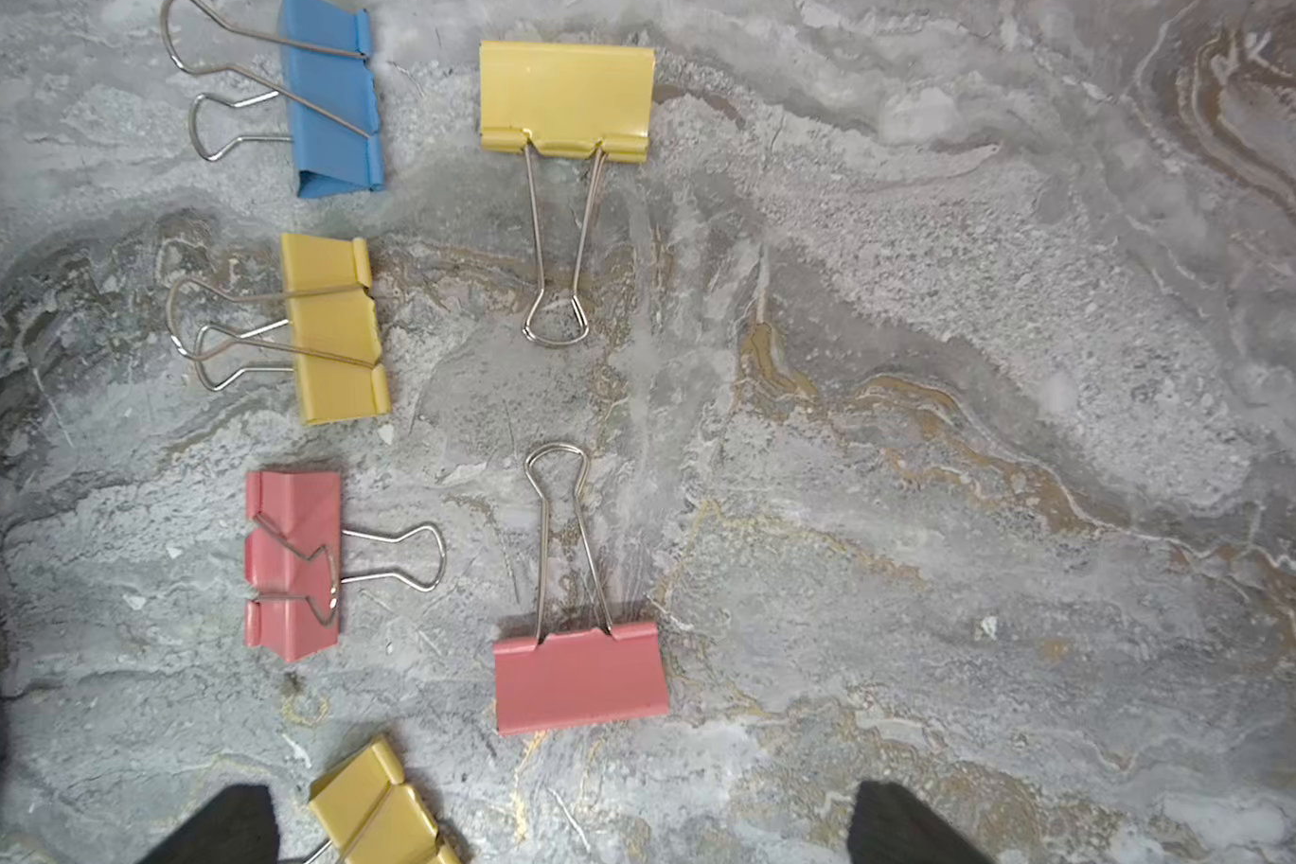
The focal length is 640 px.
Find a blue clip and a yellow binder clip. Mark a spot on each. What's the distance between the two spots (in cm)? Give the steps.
Blue clip: at (330, 90), depth ≈ 19.0 cm
Yellow binder clip: at (330, 314), depth ≈ 18.9 cm
Difference across the image ≈ 6.3 cm
Depth difference = 19.0 − 18.9 = 0.1 cm
Total distance = √(difference across the image² + depth difference²) = √(6.3² + 0.1²) = 6.3 cm
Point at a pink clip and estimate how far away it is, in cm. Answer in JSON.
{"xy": [582, 678], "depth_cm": 19.1}
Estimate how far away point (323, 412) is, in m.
0.185
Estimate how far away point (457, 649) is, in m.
0.205
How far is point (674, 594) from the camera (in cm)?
20.4
